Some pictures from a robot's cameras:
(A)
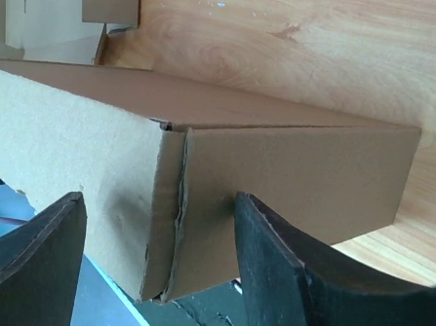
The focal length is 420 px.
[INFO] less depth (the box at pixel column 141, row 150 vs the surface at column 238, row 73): box at pixel column 141, row 150
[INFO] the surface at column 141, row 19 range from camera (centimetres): 43.0
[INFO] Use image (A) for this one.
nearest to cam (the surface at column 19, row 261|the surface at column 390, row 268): surface at column 19, row 261
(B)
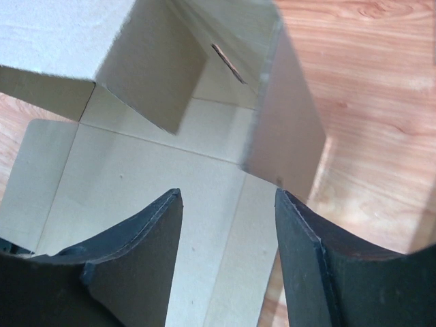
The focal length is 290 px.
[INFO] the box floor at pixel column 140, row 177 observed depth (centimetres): 34.5
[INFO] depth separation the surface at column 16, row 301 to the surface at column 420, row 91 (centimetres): 20.4
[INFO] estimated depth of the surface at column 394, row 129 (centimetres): 24.9
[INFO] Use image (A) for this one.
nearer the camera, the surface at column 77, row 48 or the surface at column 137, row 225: surface at column 137, row 225
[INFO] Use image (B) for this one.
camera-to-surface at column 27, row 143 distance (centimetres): 43.4
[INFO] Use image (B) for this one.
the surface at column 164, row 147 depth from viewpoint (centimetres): 33.8
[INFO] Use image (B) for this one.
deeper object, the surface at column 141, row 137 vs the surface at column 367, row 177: surface at column 141, row 137
